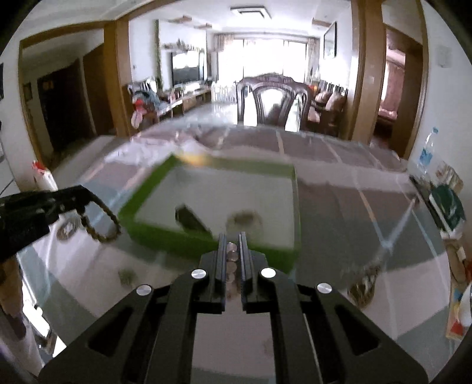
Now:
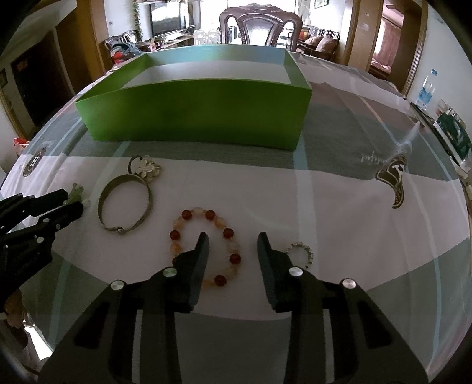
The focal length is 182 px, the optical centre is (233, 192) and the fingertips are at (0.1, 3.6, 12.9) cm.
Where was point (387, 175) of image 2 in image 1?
[355, 290]
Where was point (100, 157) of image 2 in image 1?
[141, 261]
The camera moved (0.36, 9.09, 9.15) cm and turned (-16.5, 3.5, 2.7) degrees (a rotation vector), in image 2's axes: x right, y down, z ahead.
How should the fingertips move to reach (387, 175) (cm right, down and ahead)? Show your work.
Match in image 1: (355, 290)
Lens distortion: large, but it mostly cancels out here
With the camera's turn undone = (355, 290) rotated by (16.5, -3.5, -2.7) degrees = (332, 223)
Shift in x = 332 - 387 = -55 px
Pixels from centre = 332 - 233 = 99 px
Depth = (focal length · move right - pixels from centre · move ahead) / shift = (182 · 0.36 - 99 · 9.15) / (-55) = (65.52 - 905.85) / (-55) = -840.33 / (-55) = 15.3 cm
Right of the camera ≈ 17.7 cm
Down from the camera ≈ -2.0 cm
Offset = (right, down, depth) - fingertips = (17.7, -2.0, 15.3) - (0.1, 3.6, 12.9) = (17.6, -5.6, 2.4) cm
Is that point where the fingertips would close? no
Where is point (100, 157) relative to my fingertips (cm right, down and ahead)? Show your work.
Match in image 1: (141, 261)
Lens distortion: too large to triangulate
Depth ≈ 18.6 cm
Right of the camera ≈ -17.3 cm
Down from the camera ≈ -4.4 cm
Offset = (right, down, depth) - fingertips = (-17.3, -4.4, 18.6) - (0.1, 3.6, 12.9) = (-17.4, -8.0, 5.7) cm
Is that point where the fingertips would close? no
